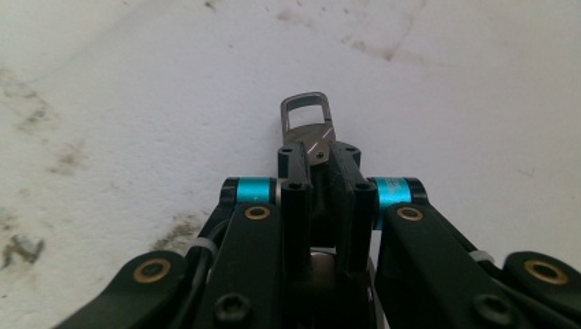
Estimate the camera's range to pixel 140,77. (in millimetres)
166 mm.
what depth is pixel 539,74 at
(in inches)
Somewhere near 6.1 in.
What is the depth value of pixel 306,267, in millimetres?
Close to 86 mm.
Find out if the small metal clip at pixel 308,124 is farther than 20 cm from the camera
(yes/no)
no
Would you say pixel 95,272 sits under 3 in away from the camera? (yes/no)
no
